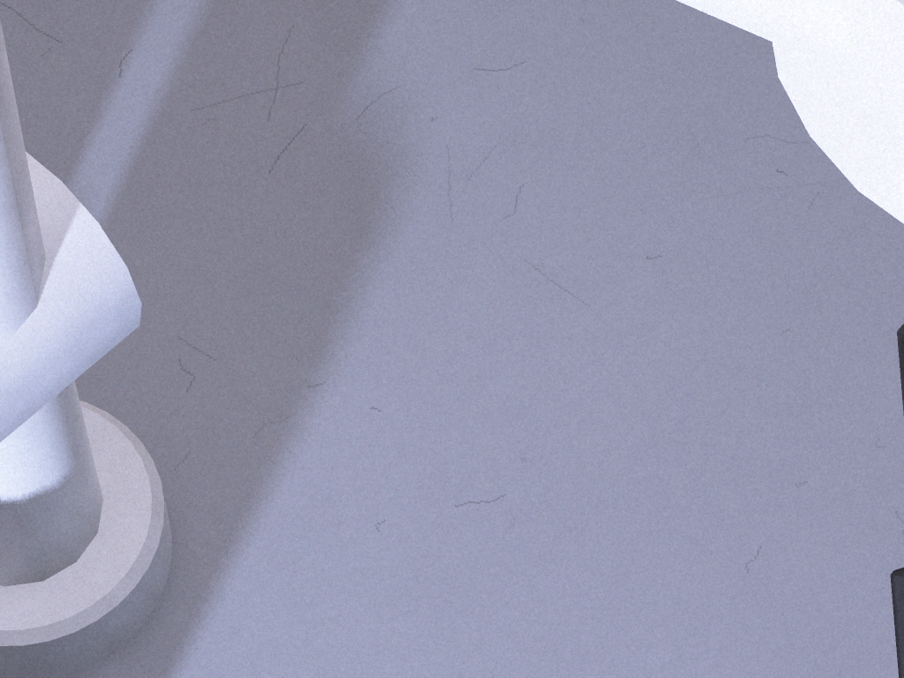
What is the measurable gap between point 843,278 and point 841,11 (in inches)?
19.92

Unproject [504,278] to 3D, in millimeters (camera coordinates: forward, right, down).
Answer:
(1246, 20, -23)

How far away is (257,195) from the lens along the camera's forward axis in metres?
1.270

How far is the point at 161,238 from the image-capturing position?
1260 millimetres

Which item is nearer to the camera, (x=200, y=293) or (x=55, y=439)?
(x=55, y=439)

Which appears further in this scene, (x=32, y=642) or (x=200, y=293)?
(x=200, y=293)

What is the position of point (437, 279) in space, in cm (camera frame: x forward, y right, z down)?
(124.6, -0.6, -2.3)

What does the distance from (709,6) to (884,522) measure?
46.4 cm

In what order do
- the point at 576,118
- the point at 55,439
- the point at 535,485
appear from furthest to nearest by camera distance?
the point at 576,118
the point at 535,485
the point at 55,439

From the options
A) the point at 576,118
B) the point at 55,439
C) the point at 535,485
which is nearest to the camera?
the point at 55,439

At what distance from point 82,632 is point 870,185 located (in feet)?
1.458

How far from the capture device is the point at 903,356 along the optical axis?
76.8 centimetres

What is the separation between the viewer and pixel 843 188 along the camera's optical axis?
1263 mm

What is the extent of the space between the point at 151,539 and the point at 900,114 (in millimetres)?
466

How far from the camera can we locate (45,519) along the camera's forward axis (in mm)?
1113

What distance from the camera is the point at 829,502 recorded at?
118.9cm

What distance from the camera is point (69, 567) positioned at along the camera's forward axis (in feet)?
3.756

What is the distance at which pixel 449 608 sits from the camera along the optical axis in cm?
117.1

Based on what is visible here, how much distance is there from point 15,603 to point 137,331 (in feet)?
0.463

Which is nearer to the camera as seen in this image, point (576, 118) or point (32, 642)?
point (32, 642)

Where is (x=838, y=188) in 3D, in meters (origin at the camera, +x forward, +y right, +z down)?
(1.263, 0.148, -0.058)

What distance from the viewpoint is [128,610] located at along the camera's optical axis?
1.150 metres

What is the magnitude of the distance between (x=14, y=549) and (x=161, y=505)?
6.2 cm
